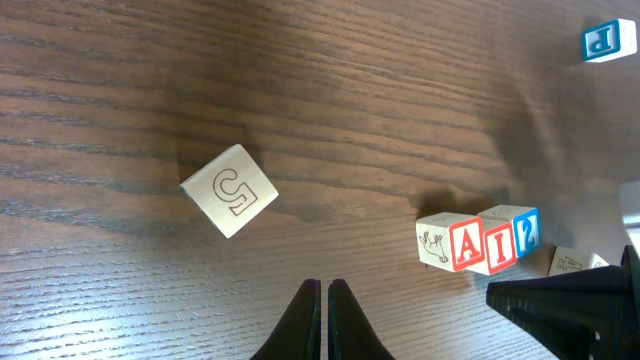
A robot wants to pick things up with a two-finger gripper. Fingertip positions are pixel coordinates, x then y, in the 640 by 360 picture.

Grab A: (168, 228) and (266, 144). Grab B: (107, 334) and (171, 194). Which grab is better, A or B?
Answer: A

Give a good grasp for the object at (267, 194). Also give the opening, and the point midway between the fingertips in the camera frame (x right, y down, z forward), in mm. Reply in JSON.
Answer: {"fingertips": [[179, 224], [265, 156]], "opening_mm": 53, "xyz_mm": [-48, 4, 161]}

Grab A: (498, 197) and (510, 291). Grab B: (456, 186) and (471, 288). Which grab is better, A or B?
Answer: B

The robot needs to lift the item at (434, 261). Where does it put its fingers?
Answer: [[469, 202], [471, 278]]

